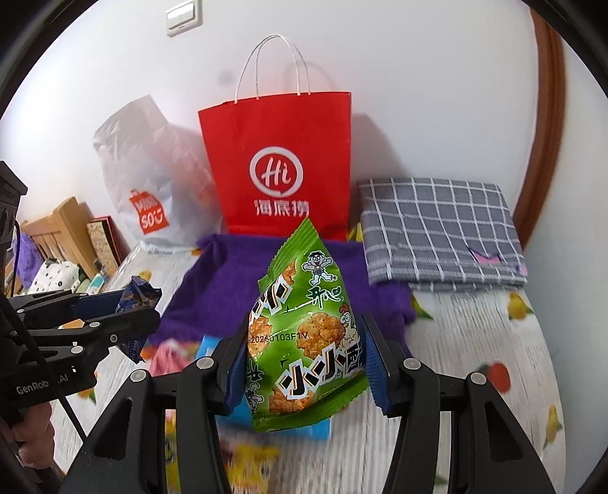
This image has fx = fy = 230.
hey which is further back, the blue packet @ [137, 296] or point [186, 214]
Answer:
point [186, 214]
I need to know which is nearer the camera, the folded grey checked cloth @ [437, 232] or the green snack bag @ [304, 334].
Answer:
the green snack bag
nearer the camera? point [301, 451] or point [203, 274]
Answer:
point [301, 451]
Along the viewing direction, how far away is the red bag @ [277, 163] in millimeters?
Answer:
around 329 millimetres
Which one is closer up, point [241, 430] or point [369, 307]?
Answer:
point [241, 430]
